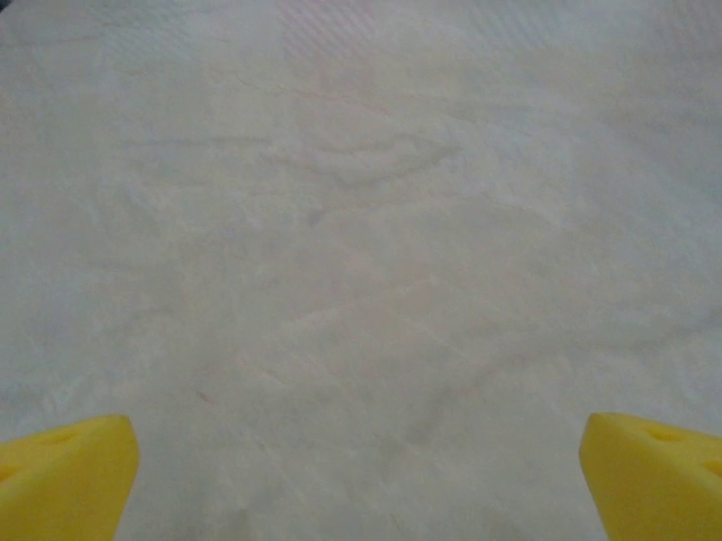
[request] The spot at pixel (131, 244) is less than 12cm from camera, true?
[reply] No
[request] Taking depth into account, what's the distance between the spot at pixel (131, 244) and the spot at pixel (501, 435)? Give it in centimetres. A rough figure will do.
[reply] 17cm
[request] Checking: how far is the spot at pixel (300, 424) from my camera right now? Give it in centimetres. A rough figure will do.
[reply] 14cm
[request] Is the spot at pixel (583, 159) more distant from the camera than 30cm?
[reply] No
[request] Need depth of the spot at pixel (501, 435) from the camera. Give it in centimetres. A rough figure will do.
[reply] 14cm
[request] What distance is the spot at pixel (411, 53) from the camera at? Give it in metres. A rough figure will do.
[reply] 0.29m
